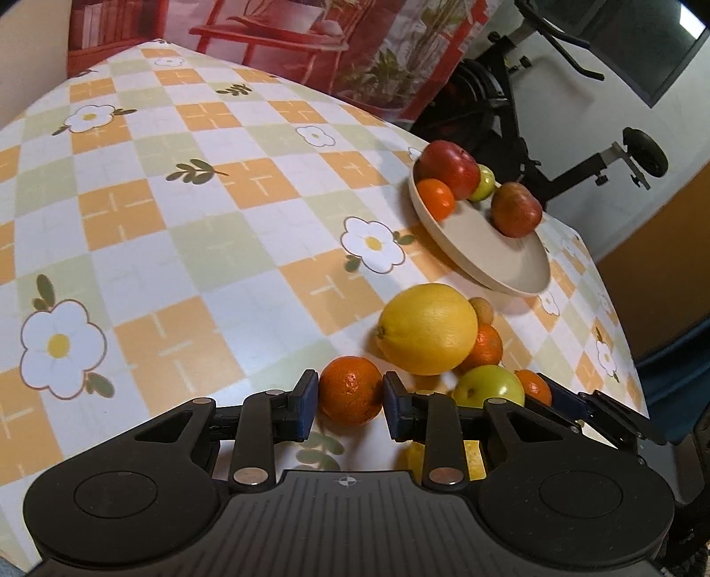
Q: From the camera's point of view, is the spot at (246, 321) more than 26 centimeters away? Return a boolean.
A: False
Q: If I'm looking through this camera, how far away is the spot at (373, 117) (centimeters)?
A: 40.9 centimeters.
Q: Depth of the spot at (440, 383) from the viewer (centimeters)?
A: Looks like 21.5 centimeters.
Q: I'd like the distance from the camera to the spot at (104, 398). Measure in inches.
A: That's 4.9 inches.
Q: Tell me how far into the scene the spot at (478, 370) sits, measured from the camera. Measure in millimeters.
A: Close to 183 millimeters.
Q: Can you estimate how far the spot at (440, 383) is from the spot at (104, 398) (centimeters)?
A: The distance is about 20.3 centimeters.
